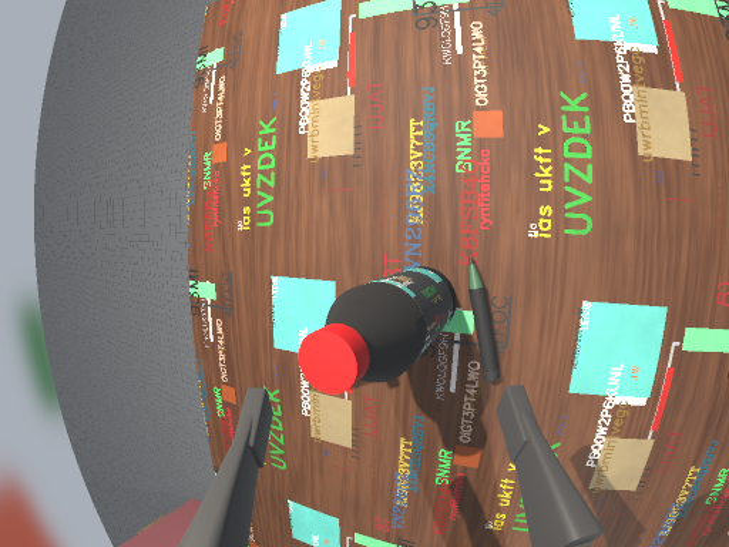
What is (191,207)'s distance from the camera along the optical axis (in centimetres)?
40.3

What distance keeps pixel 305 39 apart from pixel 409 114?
0.143 metres

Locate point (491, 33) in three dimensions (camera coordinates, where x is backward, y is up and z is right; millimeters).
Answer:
(-246, 194, 103)

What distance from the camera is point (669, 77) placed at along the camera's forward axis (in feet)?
0.623

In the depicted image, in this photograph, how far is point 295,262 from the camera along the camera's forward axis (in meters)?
0.347

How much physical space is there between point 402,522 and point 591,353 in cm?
25.8

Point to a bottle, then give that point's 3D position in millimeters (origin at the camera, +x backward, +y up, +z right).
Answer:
[378, 329], at (-176, -27, 6)

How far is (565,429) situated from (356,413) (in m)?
0.192

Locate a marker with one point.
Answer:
(483, 325)

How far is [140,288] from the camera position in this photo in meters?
1.965

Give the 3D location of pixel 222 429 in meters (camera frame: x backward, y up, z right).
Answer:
(-0.428, -0.201, -0.183)

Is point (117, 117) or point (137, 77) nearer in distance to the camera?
point (137, 77)

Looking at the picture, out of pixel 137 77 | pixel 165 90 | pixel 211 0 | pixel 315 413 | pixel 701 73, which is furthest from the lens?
pixel 137 77

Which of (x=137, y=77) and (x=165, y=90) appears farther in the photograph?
(x=137, y=77)

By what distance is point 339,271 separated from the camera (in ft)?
1.076

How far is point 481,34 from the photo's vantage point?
249 millimetres

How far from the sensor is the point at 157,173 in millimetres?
1788

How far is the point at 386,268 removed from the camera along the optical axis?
0.309m

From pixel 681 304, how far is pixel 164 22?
263.4cm
